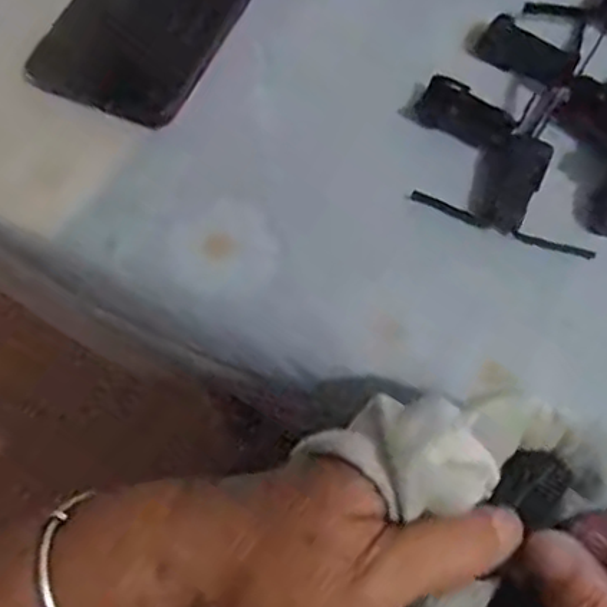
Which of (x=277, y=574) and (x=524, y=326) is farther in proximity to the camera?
(x=524, y=326)

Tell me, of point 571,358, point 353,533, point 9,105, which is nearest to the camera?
point 353,533

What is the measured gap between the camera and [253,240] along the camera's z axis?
0.37 metres

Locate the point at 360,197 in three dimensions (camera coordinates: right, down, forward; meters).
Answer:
(0.027, -0.048, 0.378)

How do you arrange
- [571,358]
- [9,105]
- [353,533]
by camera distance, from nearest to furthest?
[353,533], [571,358], [9,105]

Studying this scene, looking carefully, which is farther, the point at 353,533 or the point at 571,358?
the point at 571,358

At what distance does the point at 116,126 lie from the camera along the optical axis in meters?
0.40

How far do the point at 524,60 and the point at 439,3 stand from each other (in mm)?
54

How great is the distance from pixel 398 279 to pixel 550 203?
7.9 cm

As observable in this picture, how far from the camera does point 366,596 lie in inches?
9.00

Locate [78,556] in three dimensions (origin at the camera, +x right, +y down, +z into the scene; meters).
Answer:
(-0.072, 0.081, 0.268)

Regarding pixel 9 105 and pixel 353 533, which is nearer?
pixel 353 533

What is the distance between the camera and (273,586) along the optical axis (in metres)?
0.23

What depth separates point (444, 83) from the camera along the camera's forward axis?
0.39m

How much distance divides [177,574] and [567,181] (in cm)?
24.4

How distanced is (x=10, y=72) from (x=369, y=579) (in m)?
0.31

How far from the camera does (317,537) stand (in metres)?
0.23

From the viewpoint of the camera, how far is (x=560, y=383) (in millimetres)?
334

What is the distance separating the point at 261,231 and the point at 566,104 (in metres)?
0.16

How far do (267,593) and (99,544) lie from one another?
0.208ft

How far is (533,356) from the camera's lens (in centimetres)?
34.2

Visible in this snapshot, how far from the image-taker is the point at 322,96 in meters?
0.39

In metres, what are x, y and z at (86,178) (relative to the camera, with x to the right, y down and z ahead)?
(-0.100, -0.057, 0.394)
